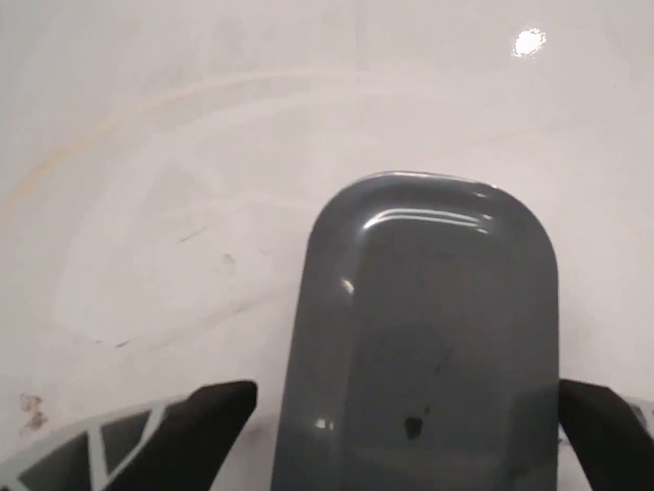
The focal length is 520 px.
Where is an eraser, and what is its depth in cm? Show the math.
Position in the image: (414, 462)
Endpoints: (272, 460), (557, 485)
Span in the image = sqrt((557 - 272)^2 + (485 - 460)^2) = 286 px
Real span: about 5.5 cm
Distance = focal length * real span / span in the image = 520 * 5.5 / 286 = 10.0 cm
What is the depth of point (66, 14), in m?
0.152
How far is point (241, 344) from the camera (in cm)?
13.0
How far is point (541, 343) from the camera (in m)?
0.106
